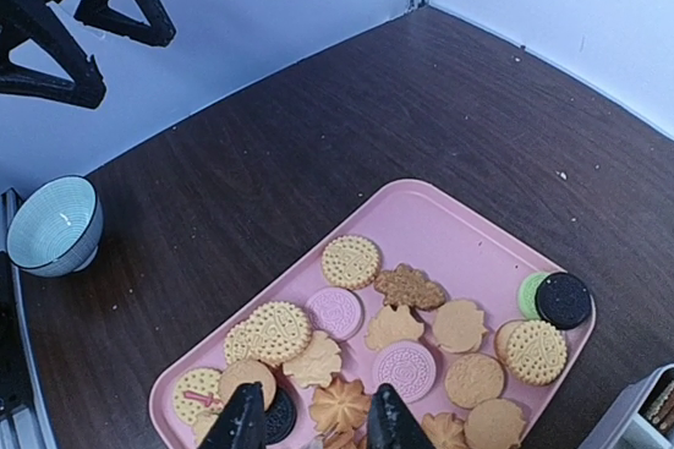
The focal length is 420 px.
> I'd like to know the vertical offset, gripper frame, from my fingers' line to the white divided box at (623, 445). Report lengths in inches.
Down 6.3 inches.
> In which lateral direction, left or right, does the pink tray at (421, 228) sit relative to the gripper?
Right.
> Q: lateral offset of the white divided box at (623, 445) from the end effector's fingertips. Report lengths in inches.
Right 8.5 inches.
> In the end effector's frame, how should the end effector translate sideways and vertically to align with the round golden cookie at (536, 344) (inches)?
Right 6.2 inches, down 4.7 inches.
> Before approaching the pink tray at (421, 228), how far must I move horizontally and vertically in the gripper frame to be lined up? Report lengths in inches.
Right 3.7 inches, down 3.6 inches.
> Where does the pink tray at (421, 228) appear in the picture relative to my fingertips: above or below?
Above.
